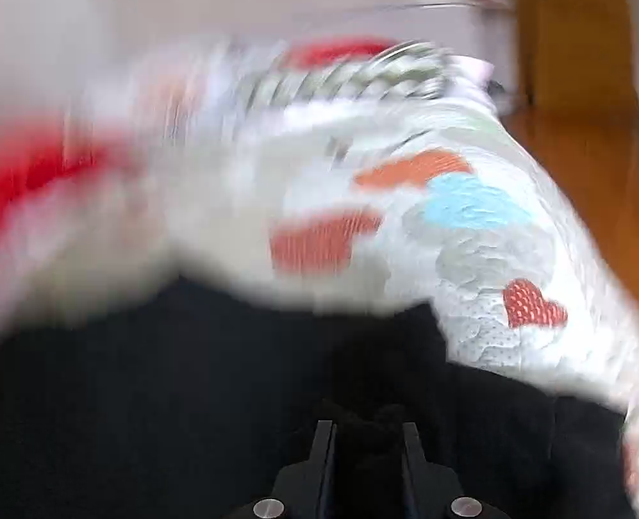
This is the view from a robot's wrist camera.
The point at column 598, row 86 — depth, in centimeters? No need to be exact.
~209 centimeters
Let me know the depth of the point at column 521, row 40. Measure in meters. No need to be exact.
~2.15 meters
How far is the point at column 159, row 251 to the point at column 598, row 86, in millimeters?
~2973 millimeters
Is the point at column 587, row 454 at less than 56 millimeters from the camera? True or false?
False
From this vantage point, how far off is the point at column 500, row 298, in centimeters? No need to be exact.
~21 centimeters
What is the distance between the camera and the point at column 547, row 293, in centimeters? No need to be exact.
~22 centimeters
